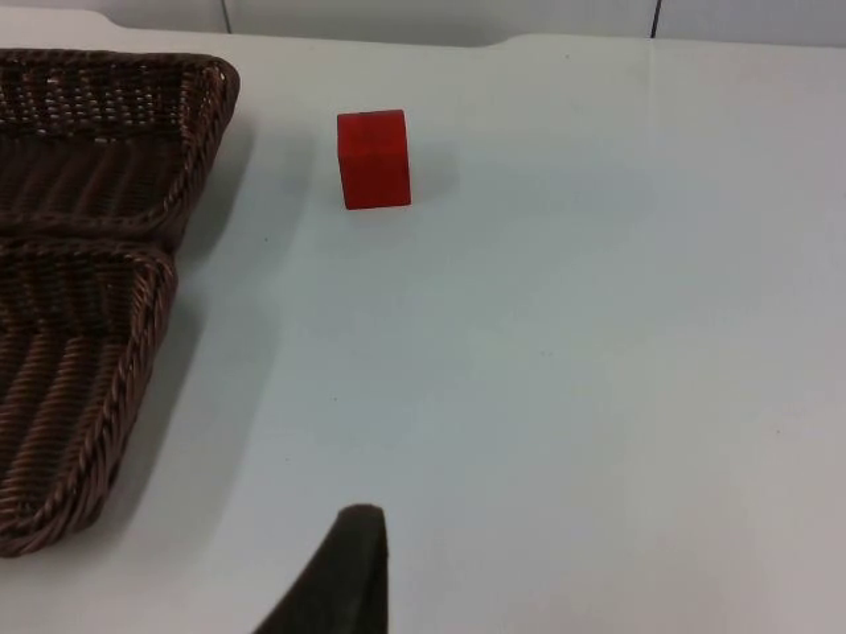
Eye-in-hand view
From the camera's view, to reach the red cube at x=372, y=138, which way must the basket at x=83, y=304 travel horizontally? right
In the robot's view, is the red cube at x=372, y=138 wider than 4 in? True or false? False
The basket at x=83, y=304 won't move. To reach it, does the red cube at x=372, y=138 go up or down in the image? down
